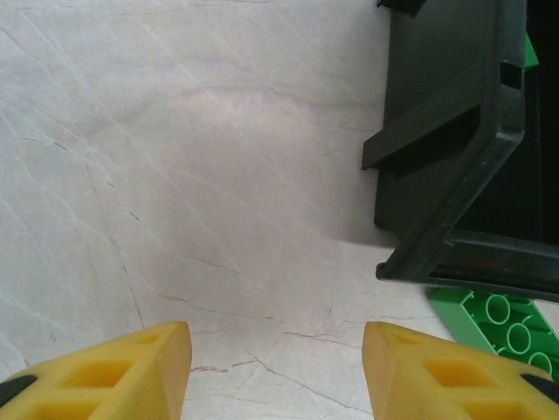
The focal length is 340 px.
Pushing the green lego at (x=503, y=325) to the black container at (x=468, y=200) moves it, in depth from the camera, closer
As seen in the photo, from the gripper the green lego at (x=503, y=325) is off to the right.
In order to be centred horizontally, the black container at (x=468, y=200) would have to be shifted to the left.
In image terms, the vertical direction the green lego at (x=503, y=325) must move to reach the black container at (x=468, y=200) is up.
